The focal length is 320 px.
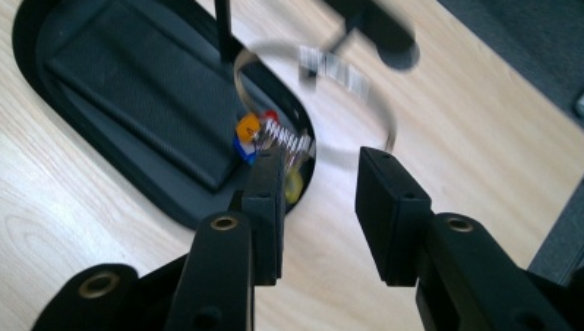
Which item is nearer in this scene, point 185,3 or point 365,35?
point 365,35

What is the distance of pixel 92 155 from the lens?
0.28 meters

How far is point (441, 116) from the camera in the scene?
33.8 cm

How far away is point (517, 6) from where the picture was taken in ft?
3.85

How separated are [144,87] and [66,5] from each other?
107 mm

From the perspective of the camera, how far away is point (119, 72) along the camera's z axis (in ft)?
0.96

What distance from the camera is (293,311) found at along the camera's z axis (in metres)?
0.28

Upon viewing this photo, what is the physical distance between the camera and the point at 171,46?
0.30 metres

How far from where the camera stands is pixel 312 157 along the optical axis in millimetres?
293

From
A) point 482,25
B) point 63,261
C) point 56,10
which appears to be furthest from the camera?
point 482,25

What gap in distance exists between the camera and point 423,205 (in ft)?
0.25

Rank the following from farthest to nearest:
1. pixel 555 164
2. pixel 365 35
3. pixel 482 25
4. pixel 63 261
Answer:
1. pixel 482 25
2. pixel 555 164
3. pixel 63 261
4. pixel 365 35

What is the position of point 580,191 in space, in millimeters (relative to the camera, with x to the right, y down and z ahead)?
(993, 88, 1079)

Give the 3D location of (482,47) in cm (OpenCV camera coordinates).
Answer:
(21.7, -13.5, 35.8)

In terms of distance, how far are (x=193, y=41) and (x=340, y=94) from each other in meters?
0.15

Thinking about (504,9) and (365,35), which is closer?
(365,35)

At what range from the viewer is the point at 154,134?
289 millimetres

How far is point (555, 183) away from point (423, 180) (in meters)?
0.16

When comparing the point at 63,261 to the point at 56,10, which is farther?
the point at 56,10

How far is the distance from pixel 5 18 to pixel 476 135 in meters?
0.47

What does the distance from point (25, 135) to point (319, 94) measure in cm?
26.8

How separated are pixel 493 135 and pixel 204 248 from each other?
1.212 feet

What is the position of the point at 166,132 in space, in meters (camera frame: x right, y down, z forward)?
(-0.115, -0.030, 0.292)
